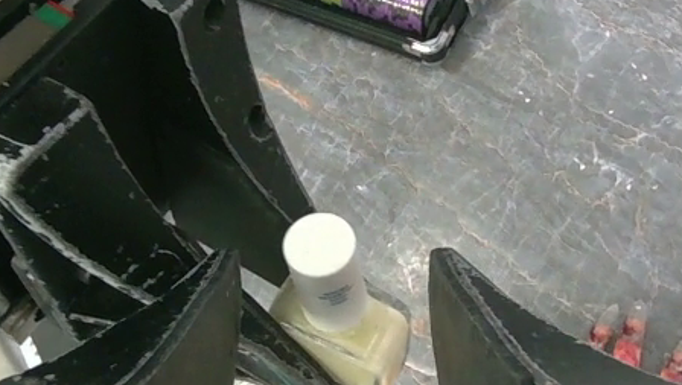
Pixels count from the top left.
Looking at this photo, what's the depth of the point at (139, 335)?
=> It's roughly 0.093 meters from the lens.
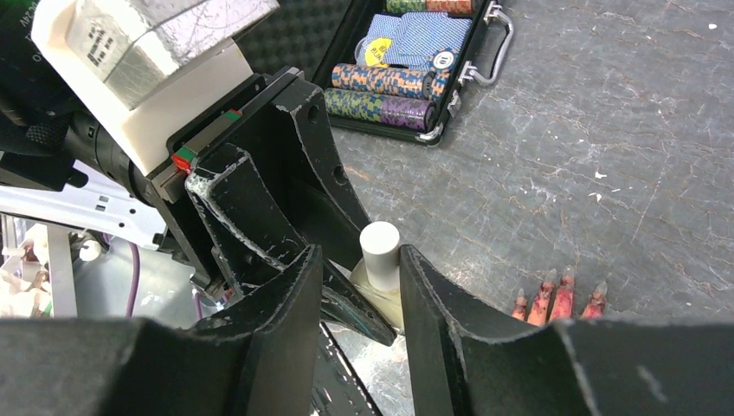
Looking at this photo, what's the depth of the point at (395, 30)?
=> It's roughly 0.559 meters from the lens.
